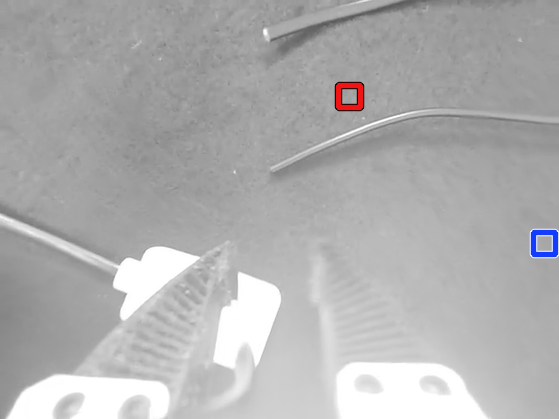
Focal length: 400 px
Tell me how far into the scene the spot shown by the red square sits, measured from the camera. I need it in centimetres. 15.6
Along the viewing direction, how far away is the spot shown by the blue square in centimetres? 15.5
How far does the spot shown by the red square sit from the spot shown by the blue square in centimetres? 9.5
